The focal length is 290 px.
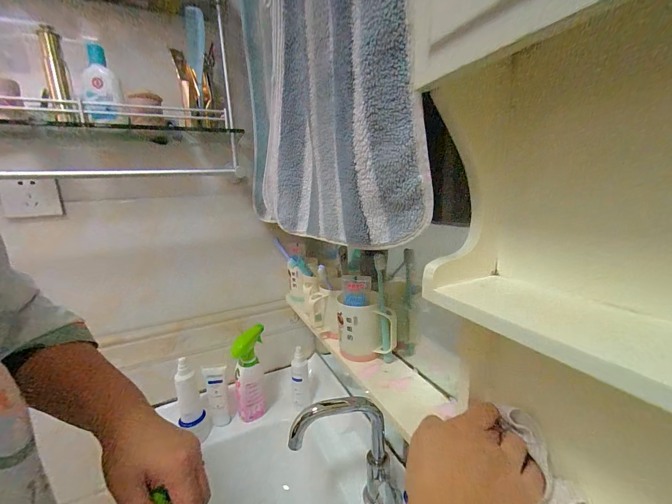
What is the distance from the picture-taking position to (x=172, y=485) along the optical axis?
280mm

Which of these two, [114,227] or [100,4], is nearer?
[100,4]

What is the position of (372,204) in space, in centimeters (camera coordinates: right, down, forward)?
(3.7, -4.9, 30.0)

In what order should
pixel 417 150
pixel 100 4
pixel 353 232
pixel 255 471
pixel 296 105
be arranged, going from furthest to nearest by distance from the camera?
pixel 255 471, pixel 100 4, pixel 296 105, pixel 353 232, pixel 417 150

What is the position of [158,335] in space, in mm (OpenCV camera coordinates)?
(-428, 201, 702)

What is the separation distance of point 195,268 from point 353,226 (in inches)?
23.47

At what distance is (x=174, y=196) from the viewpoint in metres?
0.719

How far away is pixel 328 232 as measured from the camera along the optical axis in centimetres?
39.8

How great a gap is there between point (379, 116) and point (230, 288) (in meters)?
0.661

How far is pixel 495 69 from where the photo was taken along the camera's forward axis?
0.642 ft

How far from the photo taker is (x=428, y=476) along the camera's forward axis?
245 millimetres

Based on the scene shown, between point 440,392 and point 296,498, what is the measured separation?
0.461m

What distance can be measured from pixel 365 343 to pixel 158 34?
2.373 ft

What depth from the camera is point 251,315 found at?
79.4 centimetres

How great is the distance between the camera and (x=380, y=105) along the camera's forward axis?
0.266 m

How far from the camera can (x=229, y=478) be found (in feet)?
2.148

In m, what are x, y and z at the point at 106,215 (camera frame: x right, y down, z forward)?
(-0.521, -0.084, 0.661)

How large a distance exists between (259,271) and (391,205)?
1.961ft

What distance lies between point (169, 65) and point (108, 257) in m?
0.443

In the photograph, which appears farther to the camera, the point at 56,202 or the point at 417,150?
the point at 56,202

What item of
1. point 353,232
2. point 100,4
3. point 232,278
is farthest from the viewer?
point 232,278

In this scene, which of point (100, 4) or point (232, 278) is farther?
point (232, 278)

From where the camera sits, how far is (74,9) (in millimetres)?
549
